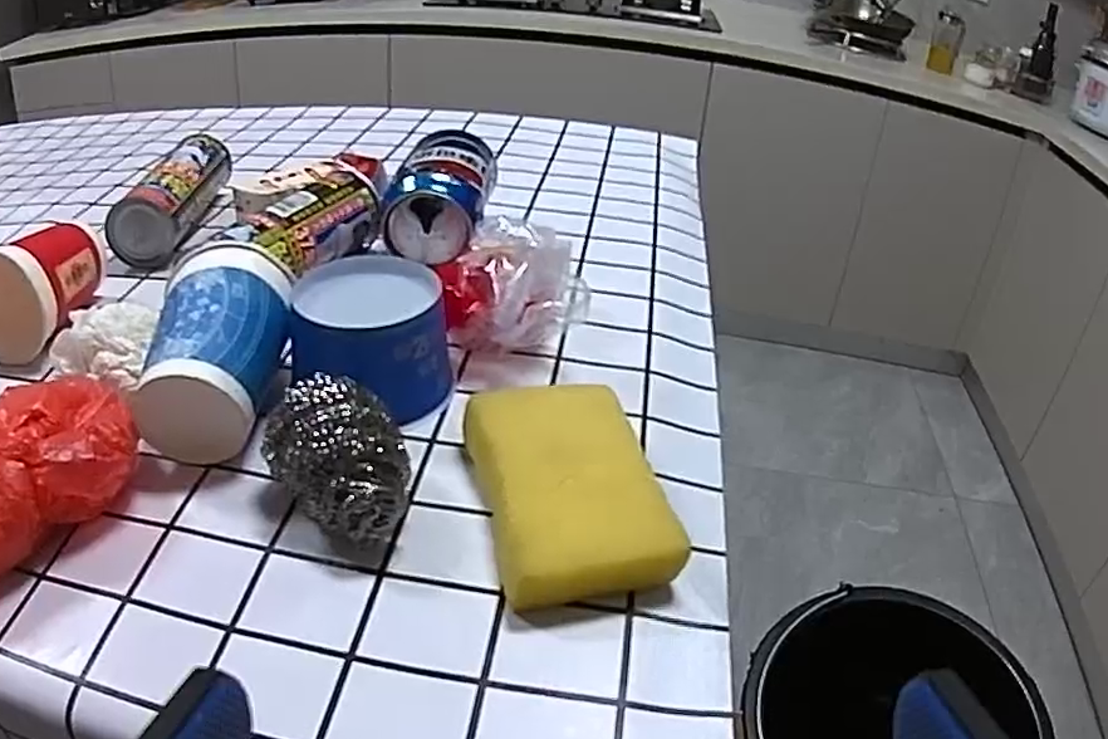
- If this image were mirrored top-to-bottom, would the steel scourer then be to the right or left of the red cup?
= right
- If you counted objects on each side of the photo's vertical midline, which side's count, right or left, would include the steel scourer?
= left
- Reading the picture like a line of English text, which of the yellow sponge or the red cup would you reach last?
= the yellow sponge
